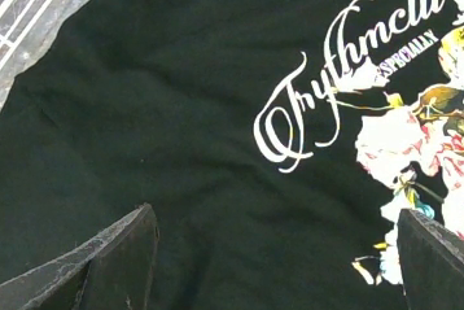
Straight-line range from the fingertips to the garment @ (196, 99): 25.0 cm.
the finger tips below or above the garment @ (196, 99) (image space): Below.
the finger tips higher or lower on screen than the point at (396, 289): Higher.
